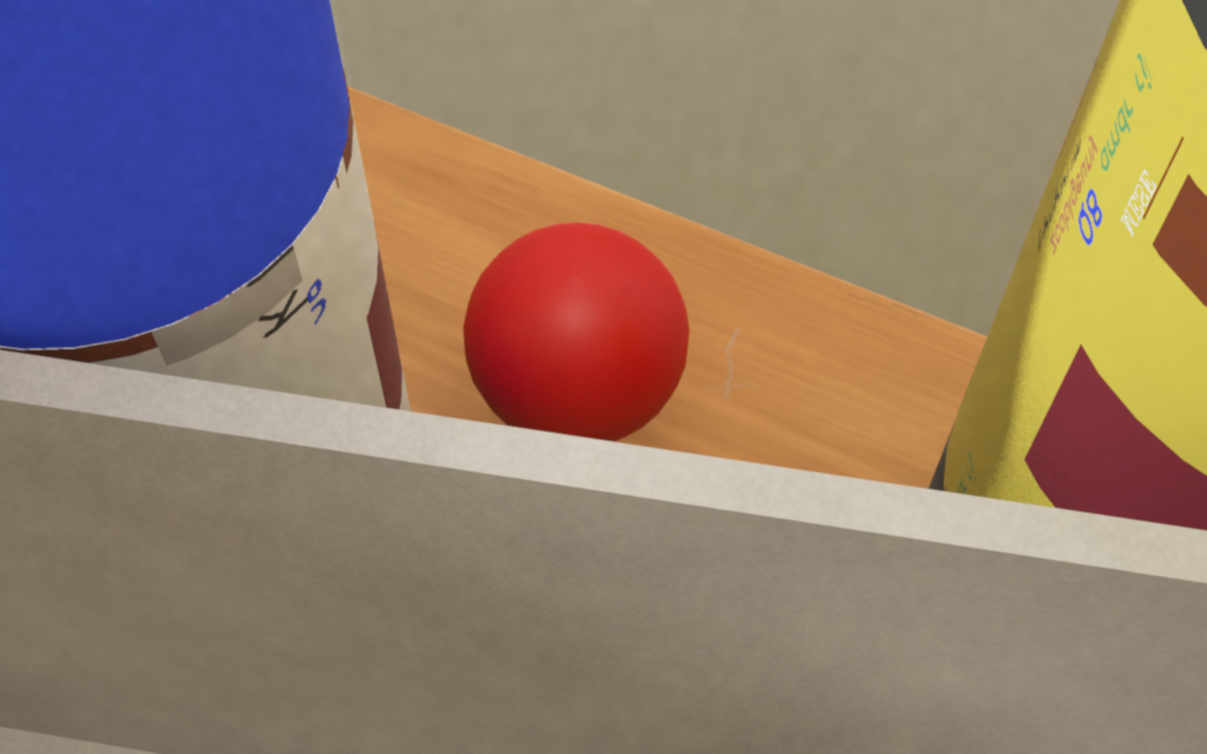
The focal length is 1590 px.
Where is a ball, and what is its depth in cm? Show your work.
Pixel: (576, 333)
Edge pixels: (466, 312), (688, 345)
Size in pixels = sqrt((688 - 466)^2 + (345 - 312)^2) = 224 px
Actual size: about 3.8 cm
Depth = focal length * actual size / size in pixels = 1590 * 3.8 / 224 = 27.0 cm
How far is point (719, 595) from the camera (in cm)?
16.8
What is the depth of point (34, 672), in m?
0.23
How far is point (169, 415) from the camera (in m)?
0.16
